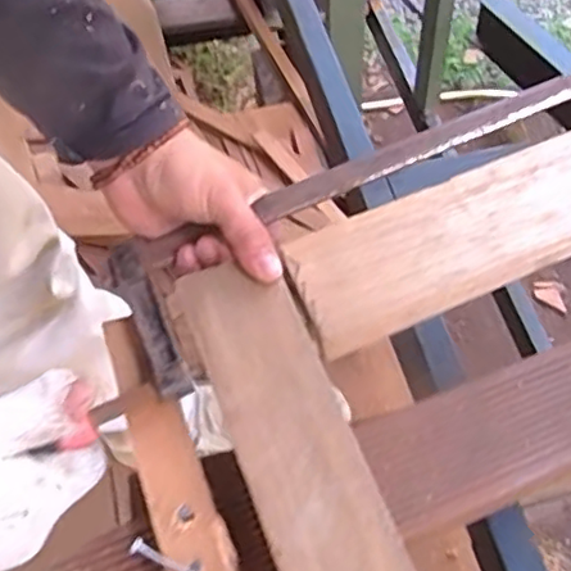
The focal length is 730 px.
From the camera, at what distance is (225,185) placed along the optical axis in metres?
0.441

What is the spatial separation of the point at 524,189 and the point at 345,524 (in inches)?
9.29

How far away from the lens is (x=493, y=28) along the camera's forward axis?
1973 mm

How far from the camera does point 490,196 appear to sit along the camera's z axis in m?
0.454

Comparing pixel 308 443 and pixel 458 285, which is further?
pixel 458 285

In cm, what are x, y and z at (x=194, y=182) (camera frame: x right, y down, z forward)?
(-5.3, -6.1, 44.0)

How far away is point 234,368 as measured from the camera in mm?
415

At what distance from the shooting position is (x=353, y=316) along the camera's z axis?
424 mm

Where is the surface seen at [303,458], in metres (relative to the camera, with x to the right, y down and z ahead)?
(0.010, 0.091, 0.389)

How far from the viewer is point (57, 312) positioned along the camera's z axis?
2.087 ft

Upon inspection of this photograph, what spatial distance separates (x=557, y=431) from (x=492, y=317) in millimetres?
682

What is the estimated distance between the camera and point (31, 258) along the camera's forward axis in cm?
57.5

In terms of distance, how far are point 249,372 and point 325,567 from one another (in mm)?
111

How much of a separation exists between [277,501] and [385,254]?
0.157 meters

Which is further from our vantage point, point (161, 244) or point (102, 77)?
point (161, 244)

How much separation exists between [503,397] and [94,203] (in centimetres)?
75.4

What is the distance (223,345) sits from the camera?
1.389 feet

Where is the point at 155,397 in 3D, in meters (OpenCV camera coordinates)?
(-0.071, 0.062, 0.423)

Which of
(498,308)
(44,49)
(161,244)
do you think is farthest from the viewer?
(498,308)

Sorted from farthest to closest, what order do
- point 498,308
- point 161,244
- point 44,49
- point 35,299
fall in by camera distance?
point 498,308 > point 35,299 > point 161,244 > point 44,49

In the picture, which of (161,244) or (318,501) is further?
(161,244)

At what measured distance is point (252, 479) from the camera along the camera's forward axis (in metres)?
0.384

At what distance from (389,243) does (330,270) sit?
0.041 m
